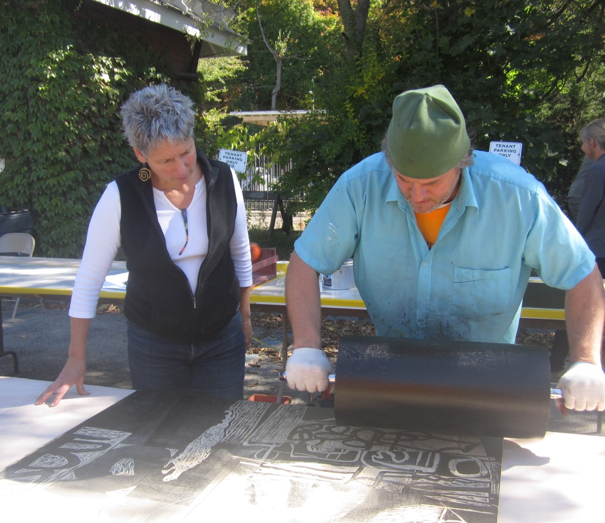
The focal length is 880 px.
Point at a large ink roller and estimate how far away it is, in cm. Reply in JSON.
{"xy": [442, 387], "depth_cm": 195.5}
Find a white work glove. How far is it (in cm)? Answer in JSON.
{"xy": [308, 369], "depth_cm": 210.2}
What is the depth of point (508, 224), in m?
2.176
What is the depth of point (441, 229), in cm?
220.1
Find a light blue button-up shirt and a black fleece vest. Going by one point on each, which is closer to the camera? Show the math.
Light blue button-up shirt: pixel (457, 257), depth ≈ 221.4 cm
Black fleece vest: pixel (163, 276), depth ≈ 246.3 cm
Comparison: 221.4 < 246.3
Answer: light blue button-up shirt
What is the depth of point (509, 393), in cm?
194.2
